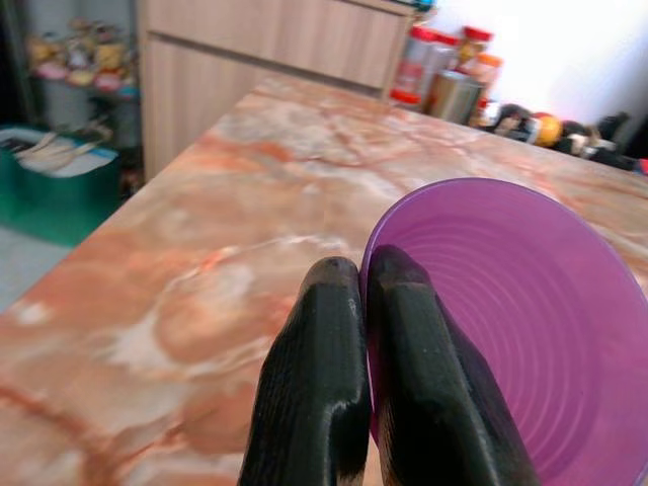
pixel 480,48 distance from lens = 130.8 cm
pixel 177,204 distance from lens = 36.7 cm
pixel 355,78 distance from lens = 93.5 cm
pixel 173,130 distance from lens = 105.7 cm
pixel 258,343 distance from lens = 26.0 cm
